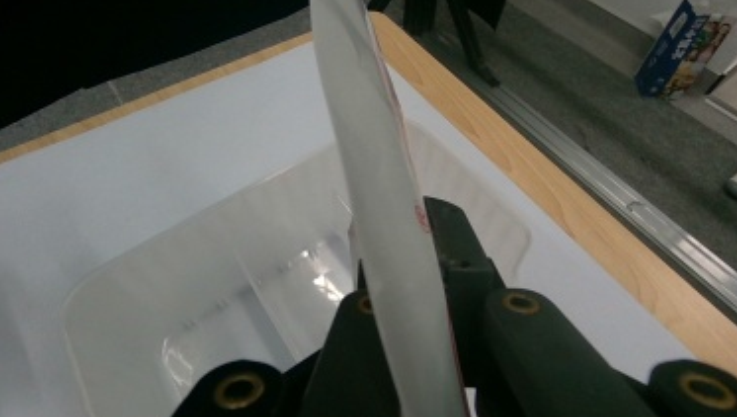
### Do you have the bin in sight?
yes

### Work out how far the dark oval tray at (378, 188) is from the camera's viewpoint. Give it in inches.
I can't tell, because I don't see any dark oval tray.

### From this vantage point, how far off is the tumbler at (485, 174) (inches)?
No tumbler in view, so I can't say.

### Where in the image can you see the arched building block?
I can't tell, because I don't see any arched building block.

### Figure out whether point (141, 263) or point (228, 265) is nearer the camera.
It's point (141, 263).

